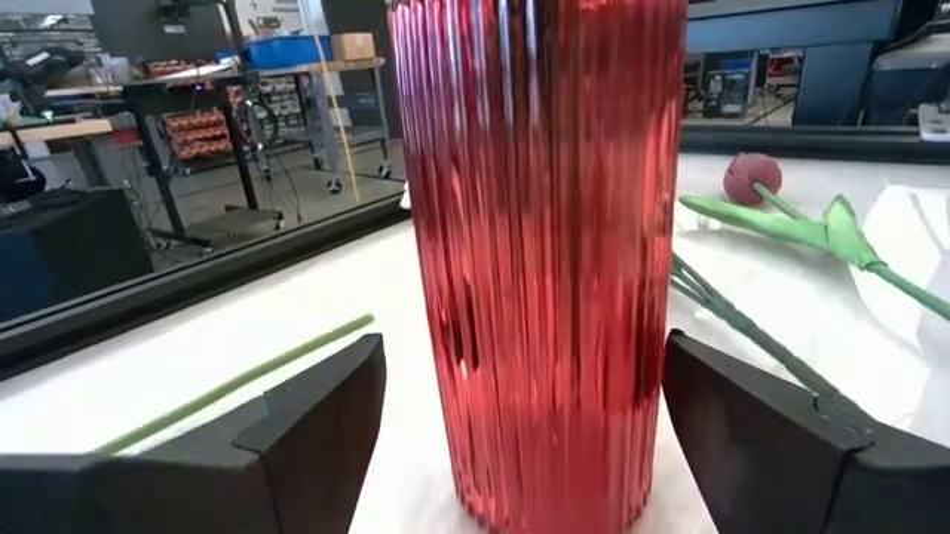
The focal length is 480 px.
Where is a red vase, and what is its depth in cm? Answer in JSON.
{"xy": [542, 80], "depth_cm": 7.6}
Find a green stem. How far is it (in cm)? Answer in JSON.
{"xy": [193, 407], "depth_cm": 16.5}
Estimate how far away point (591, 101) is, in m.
0.077
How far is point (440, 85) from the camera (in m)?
0.084
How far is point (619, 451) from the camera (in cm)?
10.0
